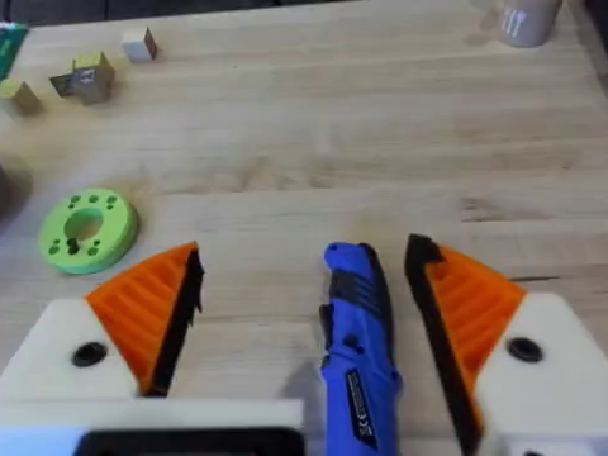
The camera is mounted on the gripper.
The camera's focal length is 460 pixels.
The blue screwdriver at (359,336) sits 13.4 inches from the camera.
The distance from the spot at pixel (181,126) to the lime-green disc at (86,231) is 6.2 inches.
A straight line from the spot at pixel (528,36) to the blue screwdriver at (359,336) would be 16.2 inches long.
The spot at pixel (181,126) appears at a camera distance of 20.5 inches.
The distance of the spot at pixel (265,309) from the spot at pixel (360,209) is about 5.2 inches.
The depth of the lime-green disc at (86,231) is 17.7 inches.
The spot at pixel (528,36) is at a depth of 20.8 inches.
